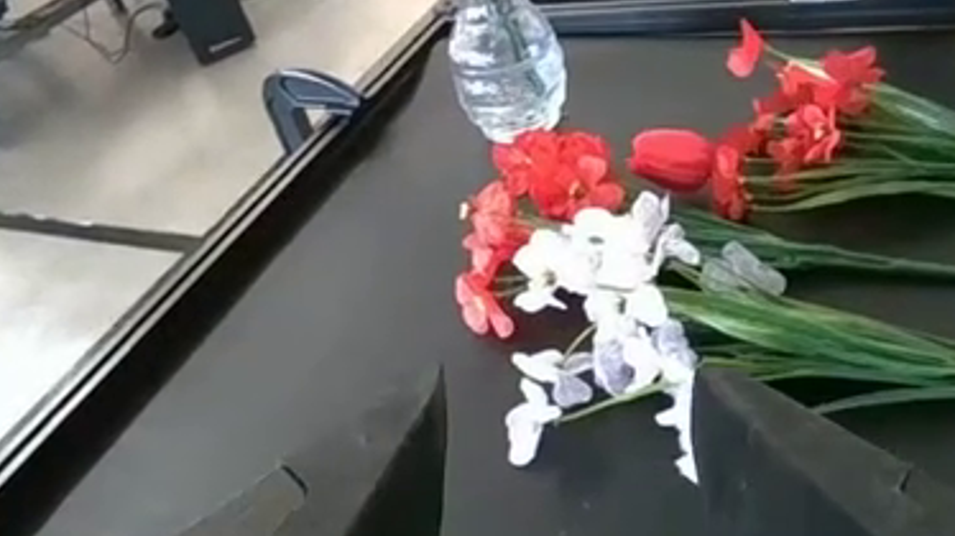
Question: If the gripper's fingertips are the origin and the axes are the camera's (x right, y down, z forward), what are the red flower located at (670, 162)'s coordinates in millimetres?
Answer: (78, -72, 327)

Question: How far and in which direction is the red bloom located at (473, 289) from the gripper's fingertips? Give it as x, y, z in millimetres using camera axes x right, y down, z forward.
Answer: (-25, -6, 290)

